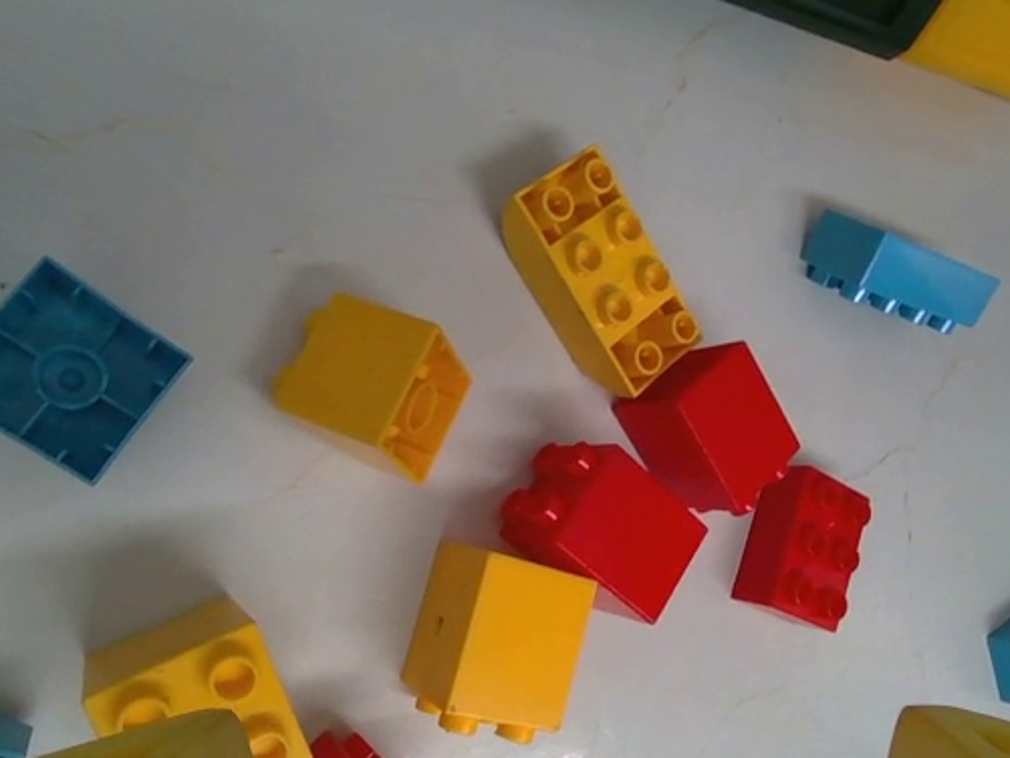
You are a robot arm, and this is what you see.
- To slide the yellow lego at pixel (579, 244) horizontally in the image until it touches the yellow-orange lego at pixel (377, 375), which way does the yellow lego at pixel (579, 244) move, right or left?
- Left
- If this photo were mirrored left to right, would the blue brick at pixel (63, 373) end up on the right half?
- Yes
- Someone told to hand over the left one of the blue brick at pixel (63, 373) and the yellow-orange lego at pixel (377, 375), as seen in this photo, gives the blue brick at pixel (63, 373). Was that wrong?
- No
